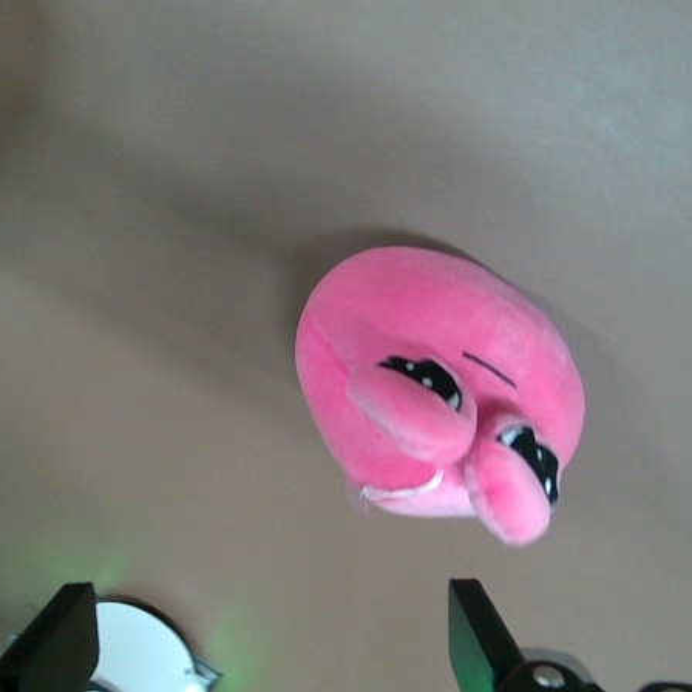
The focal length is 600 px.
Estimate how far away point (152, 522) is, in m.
0.586
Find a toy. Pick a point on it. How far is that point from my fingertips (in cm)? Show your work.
Where the fingertips would meet: at (273, 590), depth ≈ 16.4 cm
Toy: at (439, 394), depth ≈ 26.7 cm
Ahead = object depth − fingertip depth = 26.7 − 16.4 = 10.3 cm
Right of the fingertips ≈ 6.7 cm
Down from the fingertips ≈ -5.0 cm
Total distance = √(ahead² + right² + down²) = √(10.3² + 6.7² + (-5.0)²) = 13.3 cm
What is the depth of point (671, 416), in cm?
41.3
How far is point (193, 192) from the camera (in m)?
0.441
